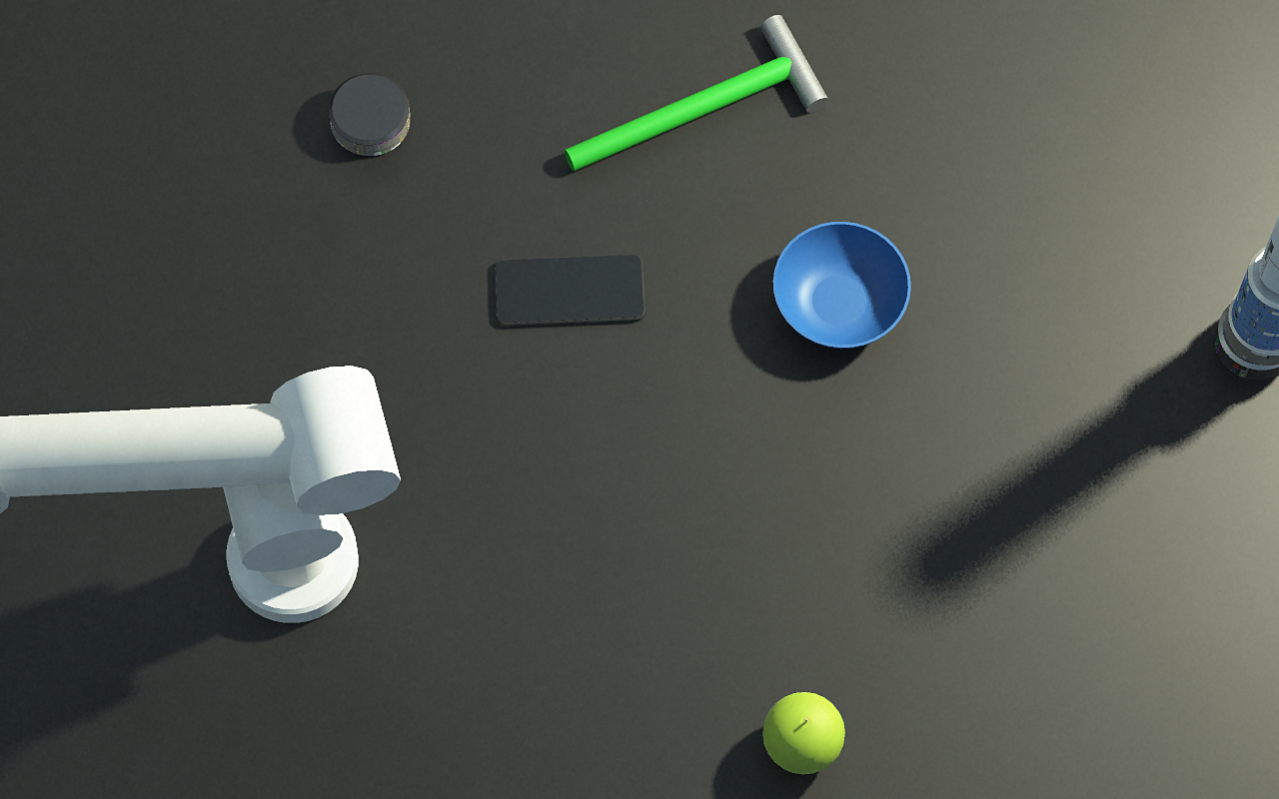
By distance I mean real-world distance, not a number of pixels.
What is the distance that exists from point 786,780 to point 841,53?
81.4cm

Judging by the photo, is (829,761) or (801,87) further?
(801,87)

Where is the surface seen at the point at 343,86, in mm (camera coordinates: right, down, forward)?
(-314, -332, 3953)

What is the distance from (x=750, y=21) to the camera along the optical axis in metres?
4.028

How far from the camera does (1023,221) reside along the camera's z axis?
3.942 metres

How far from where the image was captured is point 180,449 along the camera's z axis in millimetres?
3500

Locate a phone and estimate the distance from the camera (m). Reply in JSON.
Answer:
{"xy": [569, 290], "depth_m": 3.897}

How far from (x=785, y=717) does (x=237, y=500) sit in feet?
1.890

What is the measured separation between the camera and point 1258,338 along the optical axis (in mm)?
3788

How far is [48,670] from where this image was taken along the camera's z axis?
147.34 inches

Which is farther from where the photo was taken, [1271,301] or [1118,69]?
[1118,69]

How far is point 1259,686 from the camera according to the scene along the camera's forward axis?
3.751 m

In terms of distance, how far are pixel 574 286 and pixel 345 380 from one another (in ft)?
1.521

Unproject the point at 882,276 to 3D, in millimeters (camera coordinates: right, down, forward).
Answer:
(254, -129, 3900)

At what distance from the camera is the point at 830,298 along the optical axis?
390.2 cm

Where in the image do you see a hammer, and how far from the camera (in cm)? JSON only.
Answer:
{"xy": [712, 98], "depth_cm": 396.5}

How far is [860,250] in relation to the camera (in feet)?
12.814

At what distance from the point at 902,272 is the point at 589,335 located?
0.332 meters
